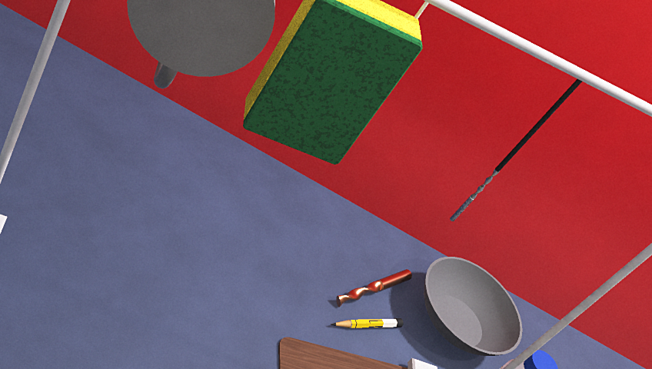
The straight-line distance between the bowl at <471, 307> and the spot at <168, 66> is 22.1 inches.
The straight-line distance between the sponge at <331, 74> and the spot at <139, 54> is 27.3 inches.
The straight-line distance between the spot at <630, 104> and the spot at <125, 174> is 19.5 inches.
